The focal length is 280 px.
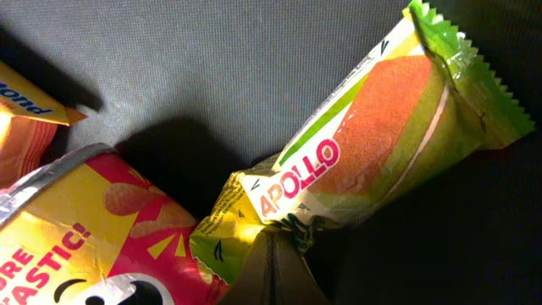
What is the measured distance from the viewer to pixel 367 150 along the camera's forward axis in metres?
0.083

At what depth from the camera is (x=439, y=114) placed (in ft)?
0.266

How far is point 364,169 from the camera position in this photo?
8.4cm

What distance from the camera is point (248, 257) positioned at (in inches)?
2.98

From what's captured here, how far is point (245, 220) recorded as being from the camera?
0.305 feet

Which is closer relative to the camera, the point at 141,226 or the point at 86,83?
the point at 141,226

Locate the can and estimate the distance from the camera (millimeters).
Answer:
(93, 229), 76 millimeters

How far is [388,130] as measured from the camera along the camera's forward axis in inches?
3.23

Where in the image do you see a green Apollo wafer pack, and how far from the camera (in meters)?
(382,135), 0.082 meters

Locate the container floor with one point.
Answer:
(212, 58)

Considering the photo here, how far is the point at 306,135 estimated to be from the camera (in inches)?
3.45

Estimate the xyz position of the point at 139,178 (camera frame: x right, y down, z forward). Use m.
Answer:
(-0.047, 0.010, 0.099)

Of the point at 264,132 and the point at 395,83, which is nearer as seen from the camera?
the point at 395,83

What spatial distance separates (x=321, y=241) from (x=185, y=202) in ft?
0.209

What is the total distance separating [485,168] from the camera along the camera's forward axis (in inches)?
3.68

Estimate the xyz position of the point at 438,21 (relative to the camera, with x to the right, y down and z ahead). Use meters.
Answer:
(0.053, -0.040, 0.084)

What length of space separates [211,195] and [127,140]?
4.2cm

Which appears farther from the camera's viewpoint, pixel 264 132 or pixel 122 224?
pixel 264 132

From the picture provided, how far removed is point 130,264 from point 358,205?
0.229ft

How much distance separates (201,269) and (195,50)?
77 mm
